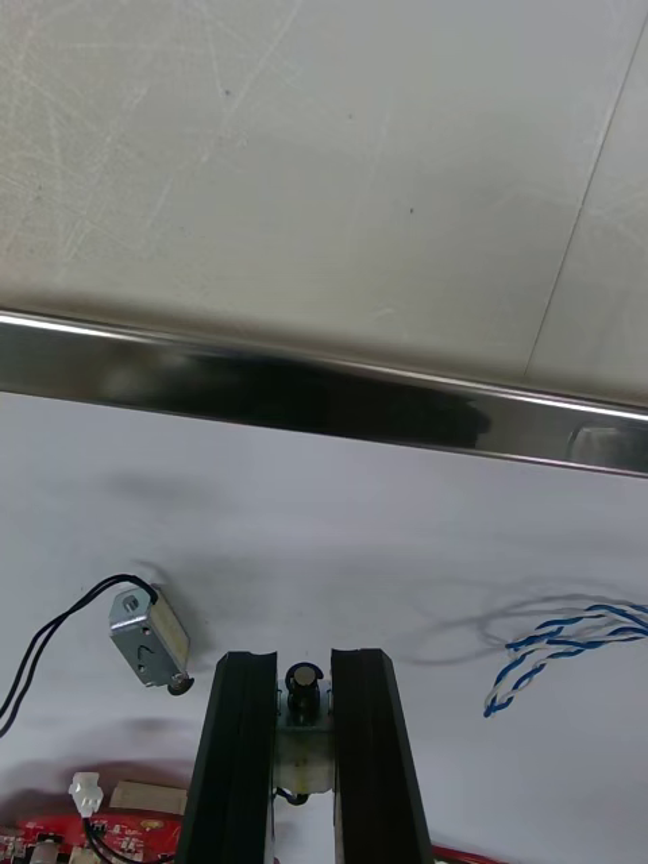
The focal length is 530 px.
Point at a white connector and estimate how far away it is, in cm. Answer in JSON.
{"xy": [87, 790], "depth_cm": 14.7}
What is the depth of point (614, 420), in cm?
9.1
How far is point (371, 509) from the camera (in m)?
0.12
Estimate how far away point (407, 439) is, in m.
0.09
